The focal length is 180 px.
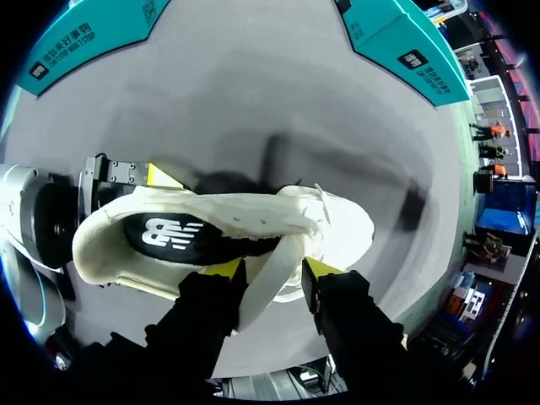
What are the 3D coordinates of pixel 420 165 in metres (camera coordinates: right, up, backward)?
(0.320, 0.062, -0.290)

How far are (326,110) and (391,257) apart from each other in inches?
11.44

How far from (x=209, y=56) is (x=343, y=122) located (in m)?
0.206

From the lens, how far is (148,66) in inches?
5.81

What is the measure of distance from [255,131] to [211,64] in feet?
0.364

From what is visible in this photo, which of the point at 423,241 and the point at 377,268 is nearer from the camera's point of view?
the point at 377,268

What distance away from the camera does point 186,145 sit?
176mm

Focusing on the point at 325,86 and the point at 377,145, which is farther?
the point at 377,145

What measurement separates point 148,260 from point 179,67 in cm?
22.5

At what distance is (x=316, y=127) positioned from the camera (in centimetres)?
21.6

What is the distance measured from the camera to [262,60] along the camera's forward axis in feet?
0.623

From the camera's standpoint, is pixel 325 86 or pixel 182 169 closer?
pixel 182 169

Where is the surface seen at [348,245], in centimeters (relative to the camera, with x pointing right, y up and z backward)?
(7.8, -5.3, -16.9)

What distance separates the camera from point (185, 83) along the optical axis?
0.548ft

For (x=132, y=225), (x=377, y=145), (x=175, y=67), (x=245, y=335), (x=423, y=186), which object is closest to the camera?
(x=132, y=225)

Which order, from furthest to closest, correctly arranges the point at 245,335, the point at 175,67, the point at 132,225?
the point at 245,335 > the point at 175,67 > the point at 132,225

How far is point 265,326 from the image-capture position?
0.215 m

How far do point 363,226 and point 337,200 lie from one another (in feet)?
0.152

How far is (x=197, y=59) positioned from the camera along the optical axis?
0.547ft

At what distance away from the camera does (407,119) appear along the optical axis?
10.73 inches

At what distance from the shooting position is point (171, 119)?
6.60 inches

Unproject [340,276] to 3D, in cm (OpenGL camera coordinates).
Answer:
(3.6, -4.5, -8.6)

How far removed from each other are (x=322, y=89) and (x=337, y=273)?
232mm
